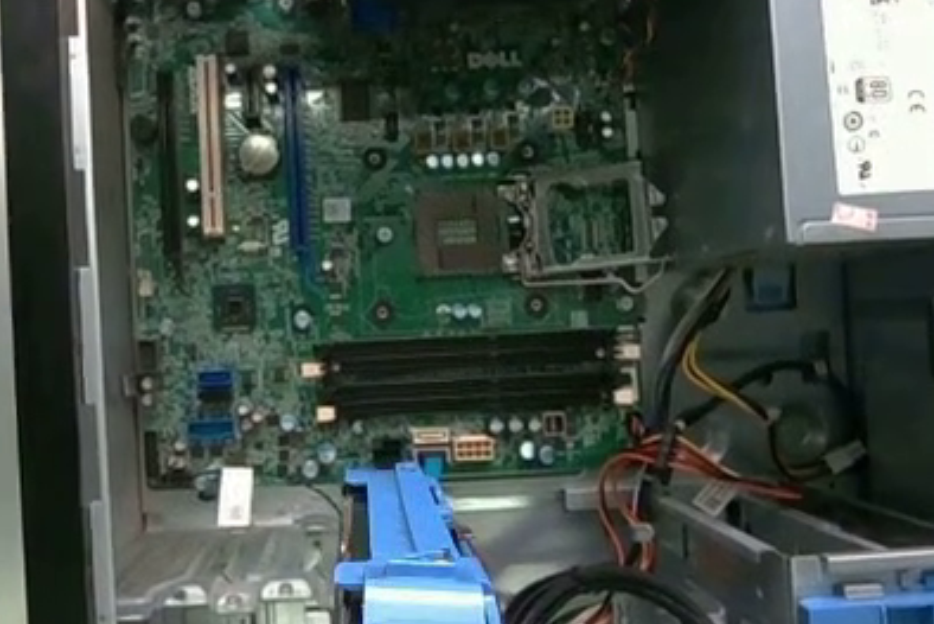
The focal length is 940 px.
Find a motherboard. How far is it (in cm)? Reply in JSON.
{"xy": [392, 224], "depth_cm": 45.8}
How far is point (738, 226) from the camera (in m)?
0.35
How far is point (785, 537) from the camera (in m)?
0.41
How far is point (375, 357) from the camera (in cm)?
45.0
